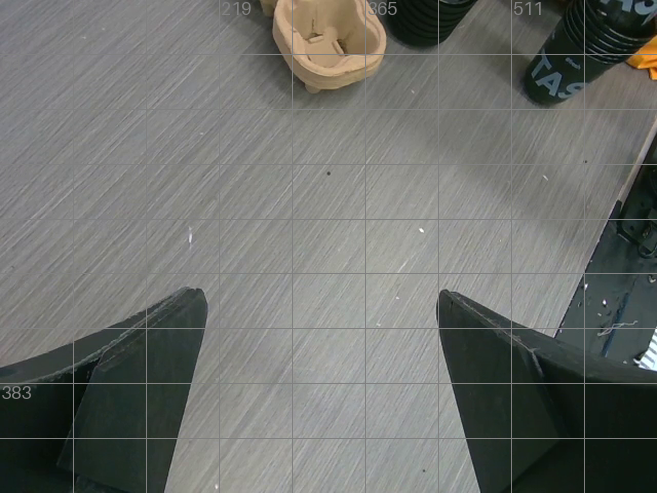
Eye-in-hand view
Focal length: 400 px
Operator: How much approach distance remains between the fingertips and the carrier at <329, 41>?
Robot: About 38.3 cm along the axis.
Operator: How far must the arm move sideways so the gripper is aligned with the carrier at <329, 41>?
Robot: I'd say 0.6 cm to the right.
